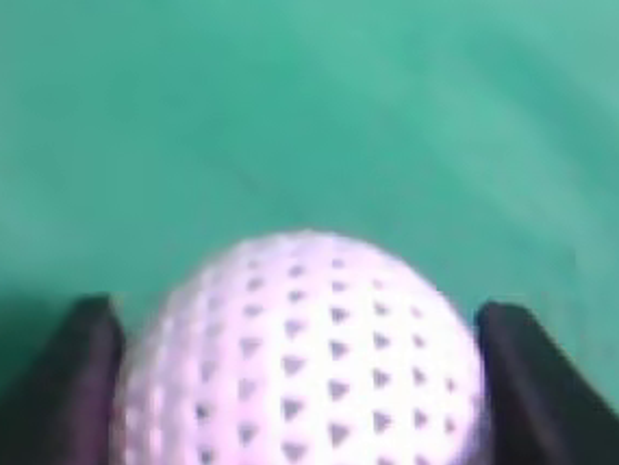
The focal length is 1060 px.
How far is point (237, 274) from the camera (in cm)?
10.5
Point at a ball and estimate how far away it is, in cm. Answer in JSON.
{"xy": [302, 422], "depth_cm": 9.3}
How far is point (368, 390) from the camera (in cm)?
9.5
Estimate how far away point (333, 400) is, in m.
0.094
